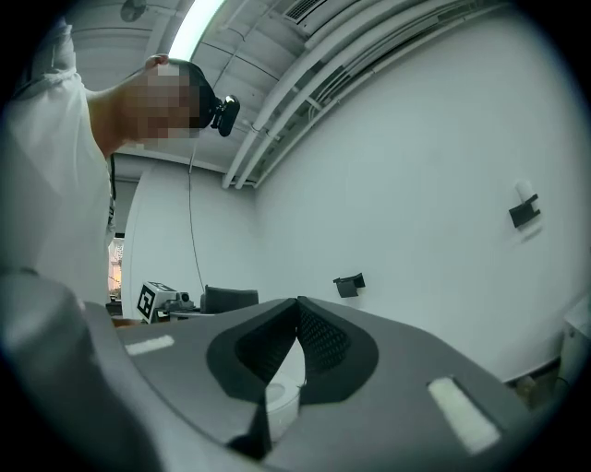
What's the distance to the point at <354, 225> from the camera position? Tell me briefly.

0.93 m, roughly.

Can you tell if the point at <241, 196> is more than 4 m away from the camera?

no

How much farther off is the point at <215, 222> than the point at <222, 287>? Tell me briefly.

About 0.23 m further away.

